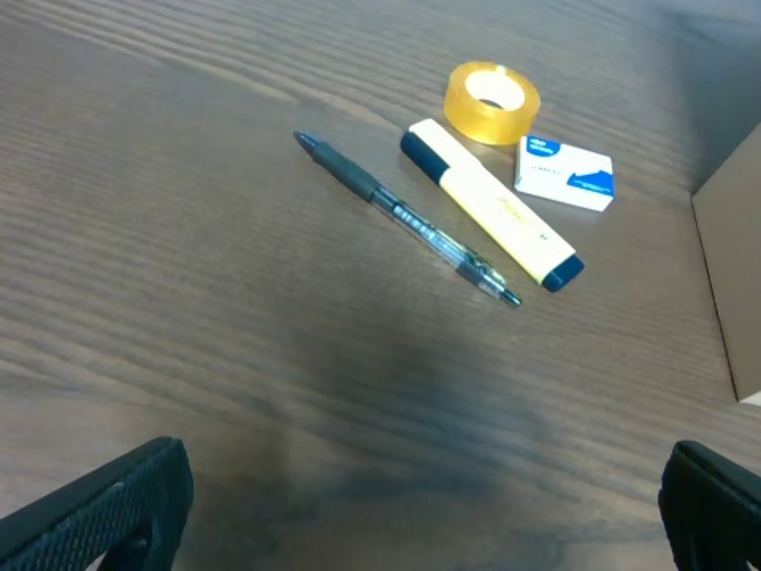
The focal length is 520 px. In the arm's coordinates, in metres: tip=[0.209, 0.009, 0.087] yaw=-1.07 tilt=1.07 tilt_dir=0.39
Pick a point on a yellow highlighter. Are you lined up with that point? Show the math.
Yellow highlighter: pixel (504, 216)
Spot straight below the gripper: (358, 545)
Offset right in the picture ≈ 0.059 m
Offset up in the picture ≈ 0.147 m
Picture right, in the arm's axes = (cos(yaw), sin(yaw)) = (cos(-1.07), sin(-1.07)) = (0.480, -0.877)
Picture up, in the arm's axes = (-sin(yaw), cos(yaw)) = (0.877, 0.480)
Move = offset right × picture right + offset up × picture up = 0.059 × (0.480, -0.877) + 0.147 × (0.877, 0.480) = (0.157, 0.019) m
Goal = tip + move = (0.209, 0.009) + (0.157, 0.019) = (0.366, 0.028) m
Length of the move = √(0.157² + 0.019²) = 0.158 m
Lined up (within 0.02 m)? 0.158 ≥ 0.02, so no
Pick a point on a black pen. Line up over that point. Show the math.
Black pen: pixel (357, 180)
Spot straight below the gripper: (358, 545)
Offset right in the picture ≈ -0.015 m
Offset up in the picture ≈ 0.161 m
Picture right, in the arm's axes = (cos(yaw), sin(yaw)) = (cos(-1.07), sin(-1.07)) = (0.480, -0.877)
Picture up, in the arm's axes = (-sin(yaw), cos(yaw)) = (0.877, 0.480)
Move = offset right × picture right + offset up × picture up = -0.015 × (0.480, -0.877) + 0.161 × (0.877, 0.480) = (0.134, 0.090) m
Goal = tip + move = (0.209, 0.009) + (0.134, 0.090) = (0.343, 0.099) m
Length of the move = √(0.134² + 0.090²) = 0.161 m
Already lined up (within 0.02 m)? 0.161 ≥ 0.02, so no
